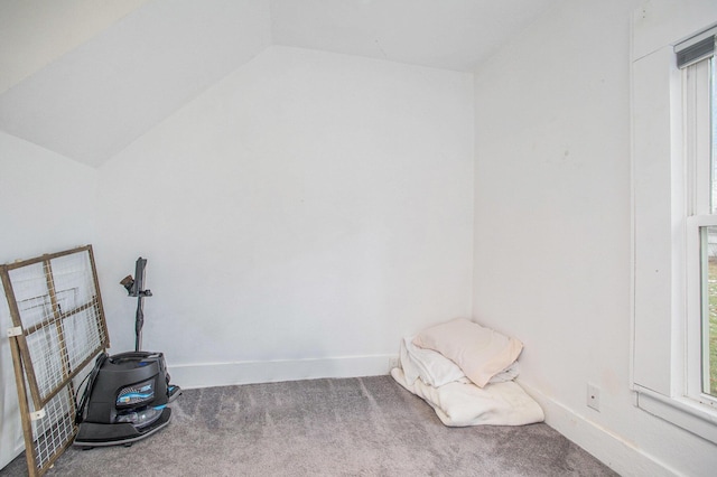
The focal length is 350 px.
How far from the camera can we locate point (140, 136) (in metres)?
2.32

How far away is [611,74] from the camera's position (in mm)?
1715

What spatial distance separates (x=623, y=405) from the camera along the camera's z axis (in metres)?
1.64

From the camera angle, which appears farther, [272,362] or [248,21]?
[272,362]

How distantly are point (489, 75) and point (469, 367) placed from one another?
2.09 m

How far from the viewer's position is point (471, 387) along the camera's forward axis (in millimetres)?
2150

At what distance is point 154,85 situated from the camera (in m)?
2.00

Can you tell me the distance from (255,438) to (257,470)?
26 centimetres

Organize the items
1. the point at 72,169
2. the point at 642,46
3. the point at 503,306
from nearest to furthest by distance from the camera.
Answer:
1. the point at 642,46
2. the point at 72,169
3. the point at 503,306

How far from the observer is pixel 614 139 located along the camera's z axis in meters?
1.70

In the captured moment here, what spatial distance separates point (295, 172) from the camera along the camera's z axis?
2561mm

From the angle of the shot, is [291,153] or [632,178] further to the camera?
[291,153]

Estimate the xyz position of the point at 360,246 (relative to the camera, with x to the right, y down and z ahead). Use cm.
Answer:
(1, 6, 267)

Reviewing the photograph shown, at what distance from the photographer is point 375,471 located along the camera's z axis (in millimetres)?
1621

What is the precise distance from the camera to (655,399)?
1.50 m

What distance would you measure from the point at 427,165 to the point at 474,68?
85 cm

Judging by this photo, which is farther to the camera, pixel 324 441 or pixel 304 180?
pixel 304 180

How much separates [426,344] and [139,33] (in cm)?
246

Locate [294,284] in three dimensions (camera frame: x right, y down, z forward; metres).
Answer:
(-0.47, 0.34, 2.57)

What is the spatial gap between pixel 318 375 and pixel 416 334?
81cm

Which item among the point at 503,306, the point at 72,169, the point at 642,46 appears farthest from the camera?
the point at 503,306

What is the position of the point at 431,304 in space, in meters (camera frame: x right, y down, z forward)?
(0.58, 0.52, 2.79)

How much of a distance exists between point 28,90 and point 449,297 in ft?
8.94
